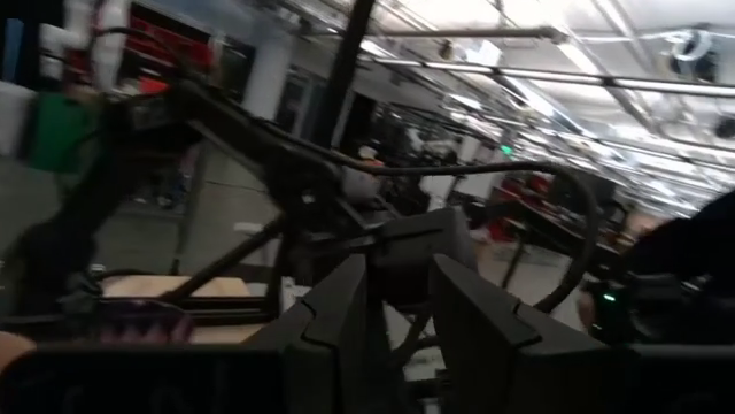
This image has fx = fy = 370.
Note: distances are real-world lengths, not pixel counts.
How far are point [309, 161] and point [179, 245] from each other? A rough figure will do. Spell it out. two hundred forty-eight centimetres
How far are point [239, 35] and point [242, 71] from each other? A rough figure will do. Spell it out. forty-seven centimetres
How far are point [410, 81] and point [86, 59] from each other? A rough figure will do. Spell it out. four hundred fifteen centimetres
